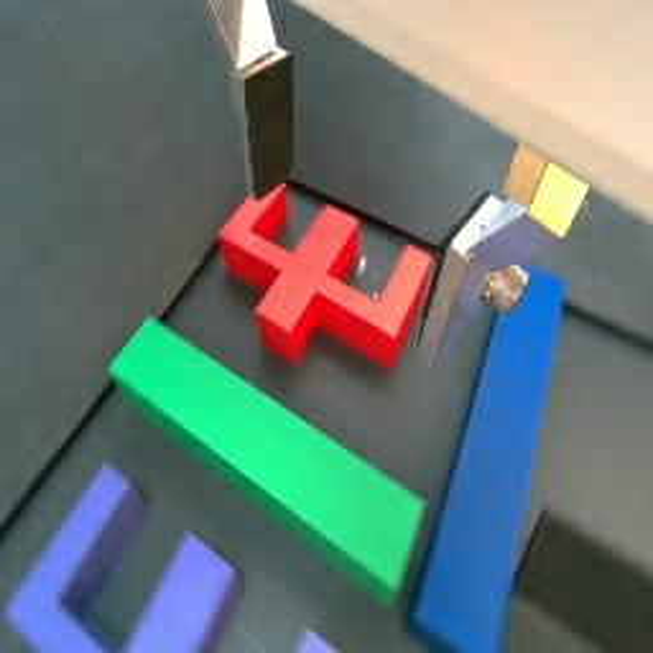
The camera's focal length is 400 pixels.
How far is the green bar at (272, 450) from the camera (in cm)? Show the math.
True size ~ 19.8 cm
Opposite edges: (131, 339), (408, 557)
Size in pixels = sqrt((408 - 131)**2 + (557 - 339)**2) = 352 px
Depth = focal length * true size / size in pixels = 400 * 19.8 / 352 = 22.5 cm
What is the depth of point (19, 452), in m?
0.24
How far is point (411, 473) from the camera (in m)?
0.25
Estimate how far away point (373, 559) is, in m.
0.20
